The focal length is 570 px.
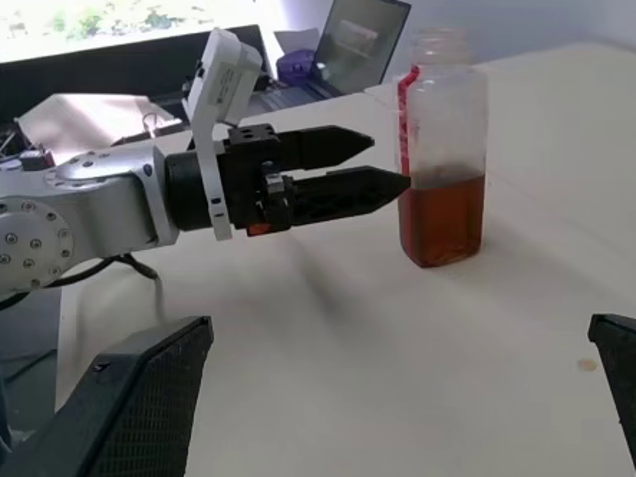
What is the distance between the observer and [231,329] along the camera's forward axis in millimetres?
377

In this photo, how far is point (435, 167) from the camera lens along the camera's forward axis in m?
0.378

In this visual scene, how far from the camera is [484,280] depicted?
392mm

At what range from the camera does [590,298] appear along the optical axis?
0.363 m

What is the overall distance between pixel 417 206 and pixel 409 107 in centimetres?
6.7

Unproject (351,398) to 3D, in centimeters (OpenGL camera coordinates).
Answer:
(1.8, -9.1, -31.5)

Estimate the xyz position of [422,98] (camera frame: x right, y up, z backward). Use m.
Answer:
(0.067, 0.089, -0.366)

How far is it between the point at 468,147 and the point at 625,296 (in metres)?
0.142

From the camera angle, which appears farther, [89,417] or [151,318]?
[151,318]

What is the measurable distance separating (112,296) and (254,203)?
0.502 feet

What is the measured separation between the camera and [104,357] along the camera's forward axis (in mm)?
77

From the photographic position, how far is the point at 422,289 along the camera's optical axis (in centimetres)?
39.2

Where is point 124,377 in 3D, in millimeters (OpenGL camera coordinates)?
(-25, -18, -71)

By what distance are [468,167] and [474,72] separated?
0.061 metres

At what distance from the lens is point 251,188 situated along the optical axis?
354 mm

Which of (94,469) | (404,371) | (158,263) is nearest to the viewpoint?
(94,469)

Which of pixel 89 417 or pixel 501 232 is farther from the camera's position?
pixel 501 232

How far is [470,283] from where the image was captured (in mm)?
390

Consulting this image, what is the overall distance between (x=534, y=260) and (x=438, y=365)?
130 mm

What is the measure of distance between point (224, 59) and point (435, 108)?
13.4 cm

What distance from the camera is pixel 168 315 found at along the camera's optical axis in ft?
1.312

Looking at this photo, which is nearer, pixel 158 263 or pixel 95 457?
pixel 95 457

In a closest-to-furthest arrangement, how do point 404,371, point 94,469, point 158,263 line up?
point 94,469 < point 404,371 < point 158,263
